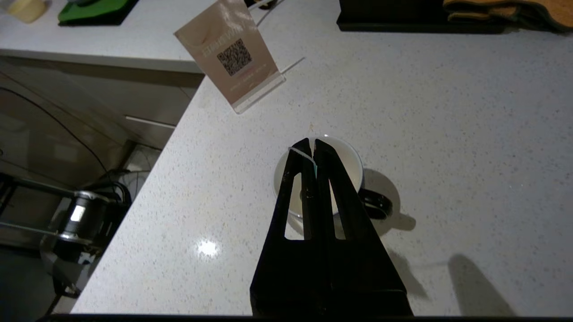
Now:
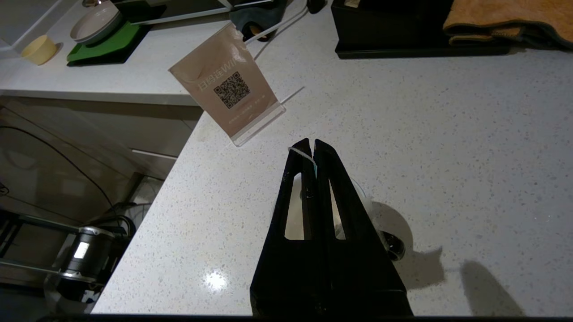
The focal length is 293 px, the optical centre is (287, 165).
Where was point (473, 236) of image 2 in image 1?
[454, 201]
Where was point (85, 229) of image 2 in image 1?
[80, 193]
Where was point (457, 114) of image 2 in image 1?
[449, 90]
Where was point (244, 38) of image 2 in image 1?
[247, 5]
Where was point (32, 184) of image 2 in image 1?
[24, 147]
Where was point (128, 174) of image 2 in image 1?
[120, 141]
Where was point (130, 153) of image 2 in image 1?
[123, 119]
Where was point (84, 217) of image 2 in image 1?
[77, 182]
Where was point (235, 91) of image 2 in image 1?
[237, 59]
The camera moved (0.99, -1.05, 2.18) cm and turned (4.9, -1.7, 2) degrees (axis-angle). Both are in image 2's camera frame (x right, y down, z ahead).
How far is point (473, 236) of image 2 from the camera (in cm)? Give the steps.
In image 1: (454, 201)
Lens distortion: small
Without the rotation = (454, 201) rotated by (-4.9, 1.7, -2) degrees = (470, 221)
Shift in y = 221 - 236 = -15 px
Pixels from centre = 221 - 165 = 56 px
Depth = (focal length × move down - pixels from centre × move ahead) / shift = (293 × (-1.05) - 56 × 2.18) / (-15) = (-307.65 - 122.08) / (-15) = -429.73 / (-15) = 28.6 cm
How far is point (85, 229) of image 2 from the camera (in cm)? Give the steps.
In image 1: (80, 193)
Lens distortion: small
Without the rotation = (80, 193) rotated by (-4.9, 1.7, -2) degrees = (92, 225)
Shift in x = 92 - 85 = 7 px, too small to triangulate
Depth by eye ≈ 102.3 cm
